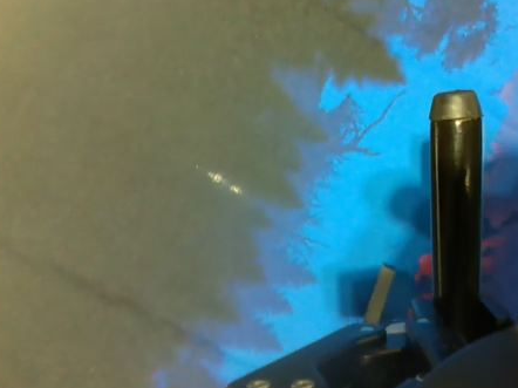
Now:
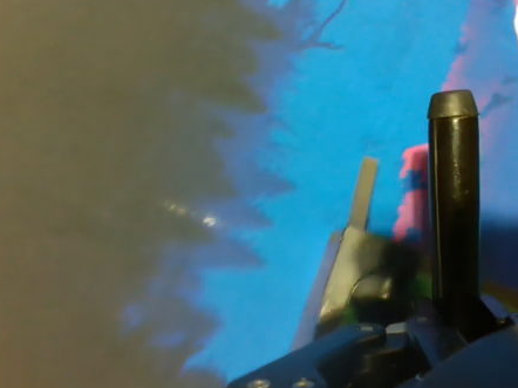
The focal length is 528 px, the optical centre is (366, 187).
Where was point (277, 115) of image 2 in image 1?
[310, 212]
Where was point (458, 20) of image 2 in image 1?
[490, 138]
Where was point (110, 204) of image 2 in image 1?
[154, 279]
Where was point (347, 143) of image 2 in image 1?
[371, 244]
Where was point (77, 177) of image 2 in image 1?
[128, 252]
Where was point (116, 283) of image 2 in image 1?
[151, 349]
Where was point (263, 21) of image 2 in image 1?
[309, 124]
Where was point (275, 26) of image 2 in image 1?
[320, 130]
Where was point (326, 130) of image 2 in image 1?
[353, 230]
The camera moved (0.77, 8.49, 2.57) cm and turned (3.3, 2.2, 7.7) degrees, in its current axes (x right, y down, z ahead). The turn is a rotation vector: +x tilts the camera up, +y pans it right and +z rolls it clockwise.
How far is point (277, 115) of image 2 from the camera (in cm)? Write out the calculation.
In image 1: (310, 212)
Lens distortion: small
Corrected for the turn = (310, 212) rotated by (-3.3, -2.2, -7.7) degrees = (295, 251)
Shift in y = 251 - 115 = 136 px
Pixels from centre = 251 - 187 = 64 px
Depth = (focal length × move down - pixels from centre × move ahead) / shift = (528 × 8.49 - 64 × 2.57) / 136 = (4482.72 - 164.48) / 136 = 4318.24 / 136 = 31.8 cm
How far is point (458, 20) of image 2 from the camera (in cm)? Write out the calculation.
In image 1: (490, 138)
Lens distortion: small
Corrected for the turn = (490, 138) rotated by (-3.3, -2.2, -7.7) degrees = (463, 154)
Shift in y = 154 - 20 = 134 px
Pixels from centre = 154 - 187 = -33 px
Depth = (focal length × move down - pixels from centre × move ahead) / shift = (528 × 8.49 - (-33) × 2.57) / 134 = (4482.72 - (-84.81)) / 134 = 4567.53 / 134 = 34.1 cm
